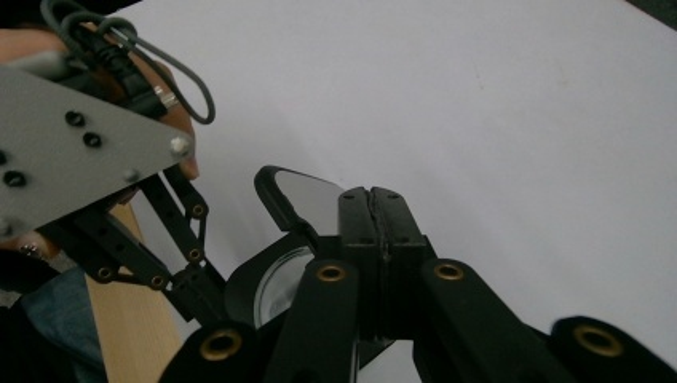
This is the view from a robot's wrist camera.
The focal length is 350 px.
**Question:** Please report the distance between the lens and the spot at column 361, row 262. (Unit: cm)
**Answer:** 7.9 centimetres

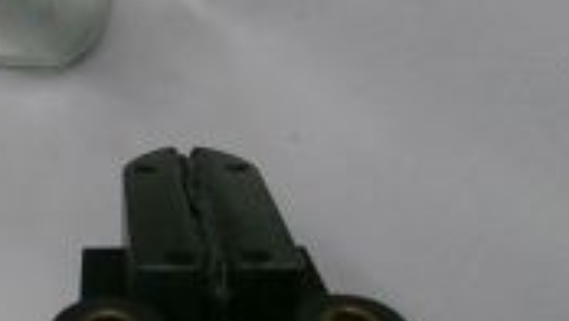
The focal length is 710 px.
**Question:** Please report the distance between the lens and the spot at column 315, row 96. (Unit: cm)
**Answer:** 22.1 centimetres

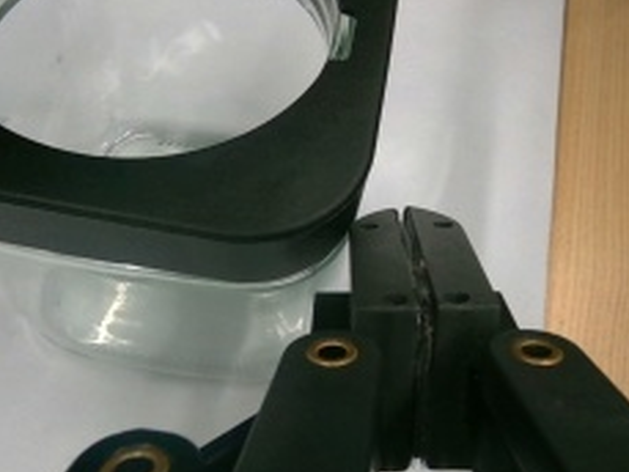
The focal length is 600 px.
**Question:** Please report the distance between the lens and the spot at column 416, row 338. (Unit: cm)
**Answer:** 6.7 centimetres

